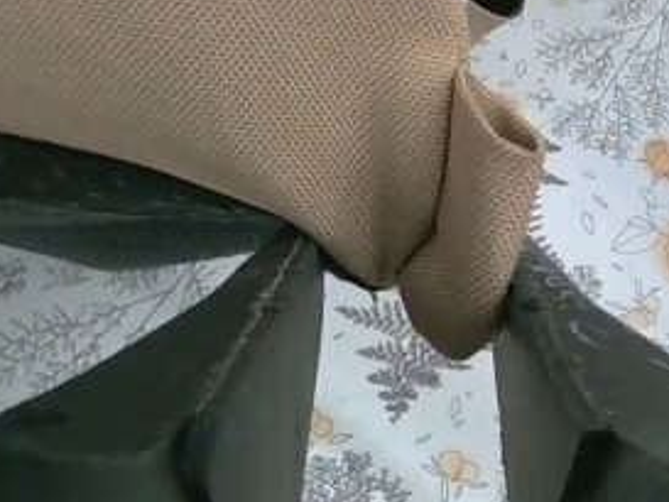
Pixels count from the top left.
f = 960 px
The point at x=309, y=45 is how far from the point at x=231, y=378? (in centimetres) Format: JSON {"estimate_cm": 4.9}
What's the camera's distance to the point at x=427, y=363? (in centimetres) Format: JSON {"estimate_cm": 40.5}
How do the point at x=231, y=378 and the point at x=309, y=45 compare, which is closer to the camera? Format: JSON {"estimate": "point at x=231, y=378"}
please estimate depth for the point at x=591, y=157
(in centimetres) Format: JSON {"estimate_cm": 45.2}
